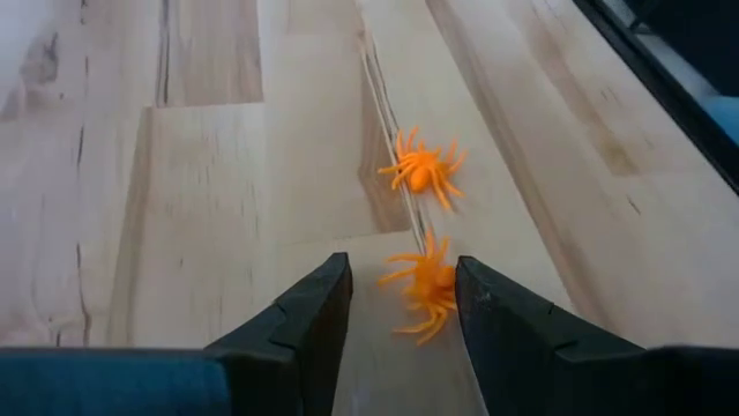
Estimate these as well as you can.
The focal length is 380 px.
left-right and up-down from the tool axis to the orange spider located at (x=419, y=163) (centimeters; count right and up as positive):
[0.8, 2.3]
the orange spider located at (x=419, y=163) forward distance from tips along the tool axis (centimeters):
4.9
